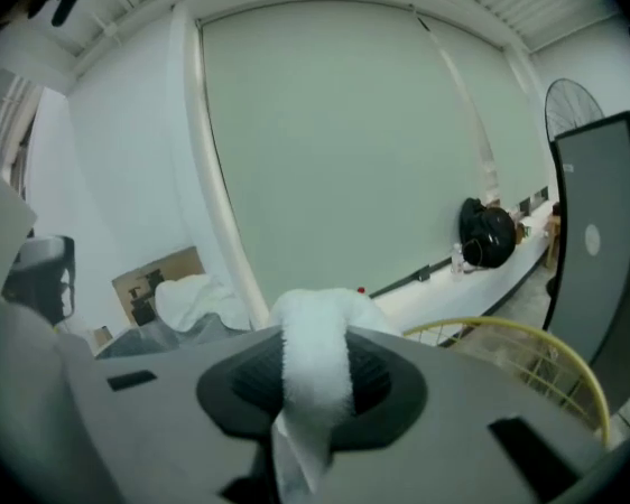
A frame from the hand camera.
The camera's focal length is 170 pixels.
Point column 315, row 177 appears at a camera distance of 706 millimetres.
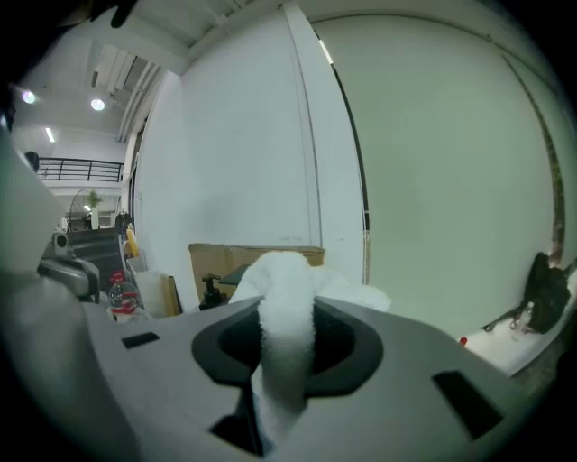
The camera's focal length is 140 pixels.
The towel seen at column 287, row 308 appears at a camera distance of 94 millimetres.
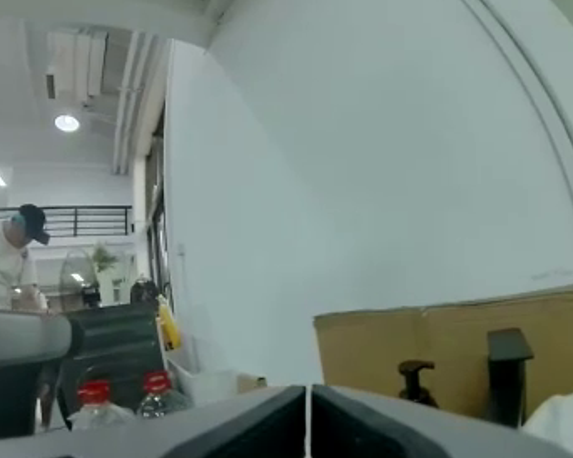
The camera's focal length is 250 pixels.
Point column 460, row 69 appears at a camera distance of 358 millimetres.
